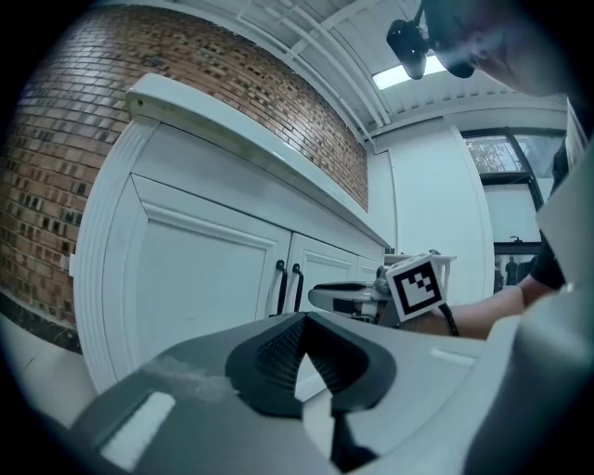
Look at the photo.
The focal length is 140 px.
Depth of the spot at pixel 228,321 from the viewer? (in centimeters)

Around 19.6 cm

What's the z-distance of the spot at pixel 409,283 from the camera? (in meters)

Around 0.139 m

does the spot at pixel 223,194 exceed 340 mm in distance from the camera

No

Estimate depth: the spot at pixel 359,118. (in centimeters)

Around 155.6 cm

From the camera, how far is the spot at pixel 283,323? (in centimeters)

Around 8.3 cm

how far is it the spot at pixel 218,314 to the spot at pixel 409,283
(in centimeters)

Around 27.3 cm

